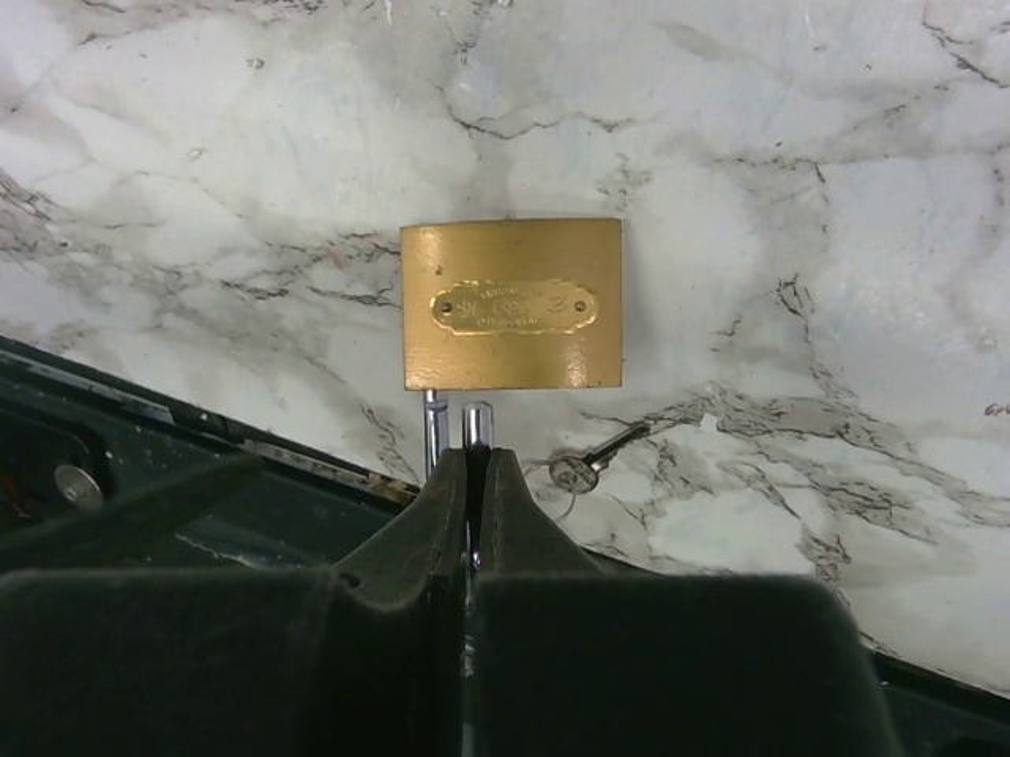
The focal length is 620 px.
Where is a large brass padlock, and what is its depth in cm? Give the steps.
Pixel: (510, 300)
Edge pixels: (404, 304), (620, 304)
Apparent size = 620 - 404 = 216 px
Real size ≈ 6.3 cm
Distance = focal length · real size / apparent size = 620 · 6.3 / 216 = 18.1 cm
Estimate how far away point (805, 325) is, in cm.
18.8
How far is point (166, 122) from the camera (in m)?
0.220
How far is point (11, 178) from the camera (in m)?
0.253
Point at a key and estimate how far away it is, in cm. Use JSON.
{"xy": [573, 473], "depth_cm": 23.7}
